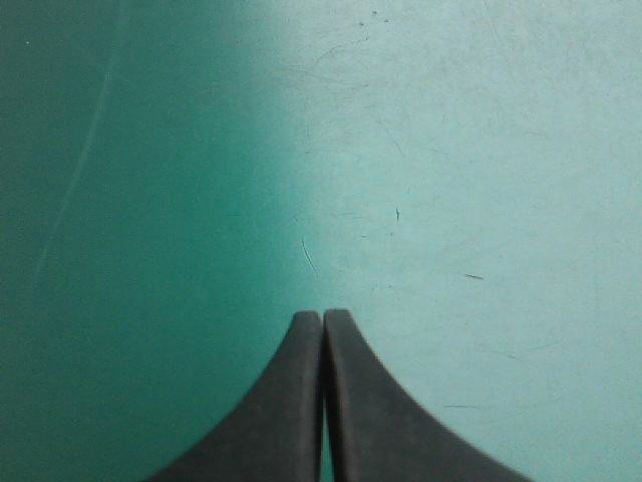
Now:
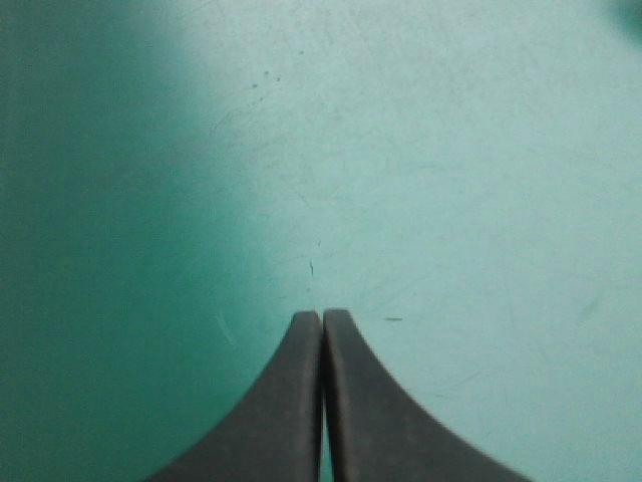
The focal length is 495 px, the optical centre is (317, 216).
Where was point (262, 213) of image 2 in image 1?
[354, 152]
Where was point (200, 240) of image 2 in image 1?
[290, 168]
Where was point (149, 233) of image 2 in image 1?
[242, 154]
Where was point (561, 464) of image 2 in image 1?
[624, 444]
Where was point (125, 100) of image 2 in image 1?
[231, 20]
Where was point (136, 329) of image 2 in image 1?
[221, 242]
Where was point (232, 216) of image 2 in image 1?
[324, 150]
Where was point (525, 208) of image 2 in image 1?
[628, 190]
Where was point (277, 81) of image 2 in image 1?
[385, 23]
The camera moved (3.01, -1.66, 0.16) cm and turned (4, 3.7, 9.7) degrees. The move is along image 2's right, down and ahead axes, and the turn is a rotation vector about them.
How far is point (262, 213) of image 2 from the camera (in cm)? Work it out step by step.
In image 1: (354, 152)
Lens distortion: small
Without the rotation = (354, 152) rotated by (-4, -3.7, -9.7) degrees = (314, 184)
Disparity in x = 314 - 262 = 52 px
Pixels from centre = 314 - 317 = -3 px
Depth = (focal length × move right - pixels from centre × move ahead) / disparity = (495 × 3.01 - (-3) × 0.16) / 52 = (1489.95 - (-0.48)) / 52 = 1490.43 / 52 = 28.7 cm
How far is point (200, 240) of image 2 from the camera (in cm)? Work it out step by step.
In image 1: (290, 168)
Lens distortion: small
Without the rotation = (290, 168) rotated by (-4, -3.7, -9.7) degrees = (253, 210)
Disparity in x = 253 - 200 = 53 px
Pixels from centre = 253 - 317 = -64 px
Depth = (focal length × move right - pixels from centre × move ahead) / disparity = (495 × 3.01 - (-64) × 0.16) / 53 = (1489.95 - (-10.24)) / 53 = 1500.19 / 53 = 28.3 cm
